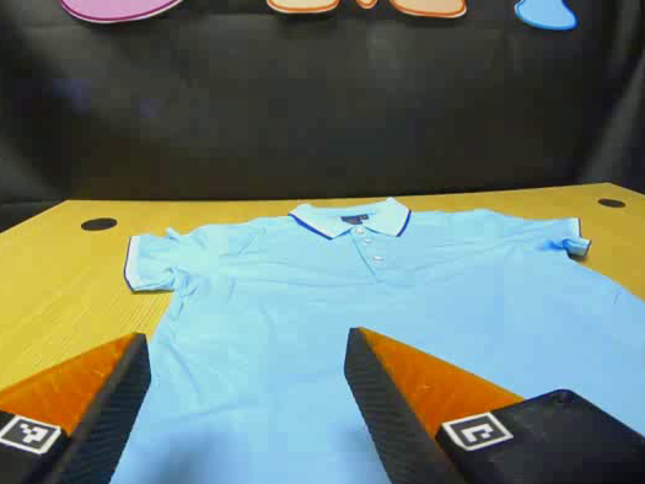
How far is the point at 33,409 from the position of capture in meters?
0.077

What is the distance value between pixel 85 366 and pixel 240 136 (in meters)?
0.524

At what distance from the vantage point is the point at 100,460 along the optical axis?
0.079 m

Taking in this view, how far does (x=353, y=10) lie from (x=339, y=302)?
0.488 meters

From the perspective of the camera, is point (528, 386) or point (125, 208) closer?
point (528, 386)

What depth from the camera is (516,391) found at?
0.665 ft

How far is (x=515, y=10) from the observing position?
1.701ft

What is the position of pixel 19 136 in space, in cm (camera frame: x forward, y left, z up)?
(51.0, 52.4, 18.9)

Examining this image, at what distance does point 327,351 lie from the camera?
0.819 ft

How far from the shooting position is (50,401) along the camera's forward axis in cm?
8.5

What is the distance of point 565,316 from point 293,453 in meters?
0.229

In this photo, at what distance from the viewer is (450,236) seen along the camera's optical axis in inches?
17.26

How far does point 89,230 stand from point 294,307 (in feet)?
1.094

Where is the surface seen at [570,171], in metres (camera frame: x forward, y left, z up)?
(0.670, -0.509, 0.129)

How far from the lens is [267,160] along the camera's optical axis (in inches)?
23.55

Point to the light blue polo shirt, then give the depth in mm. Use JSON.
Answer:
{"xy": [323, 301], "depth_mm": 308}

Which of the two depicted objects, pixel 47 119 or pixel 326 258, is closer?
pixel 326 258

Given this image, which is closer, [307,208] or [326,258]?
[326,258]
